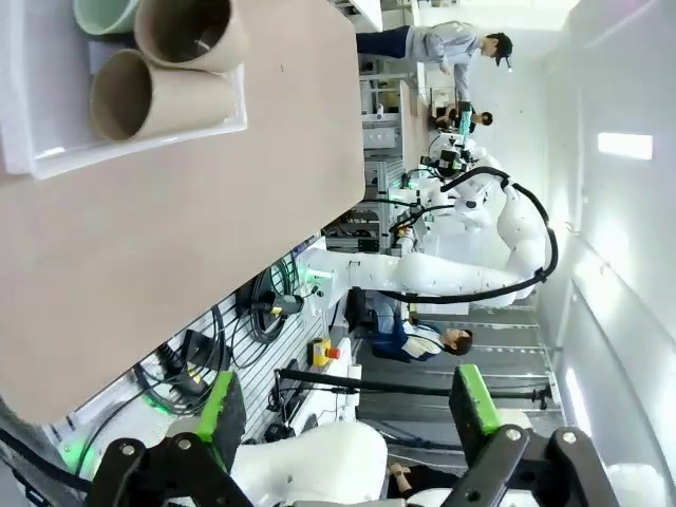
- the surface at (501, 15) camera range: 12.5ft
- proximity winner the surface at (414, 406) vs the surface at (66, 354): The surface at (66, 354)
- the surface at (570, 134) distance from lens: 12.2ft
- estimated 3D distance, the surface at (414, 406) to the surface at (355, 480): 12.4ft
- further back: the surface at (355, 480) or the surface at (506, 107): The surface at (506, 107)
- the surface at (258, 468) distance from viewpoint: 1.4ft
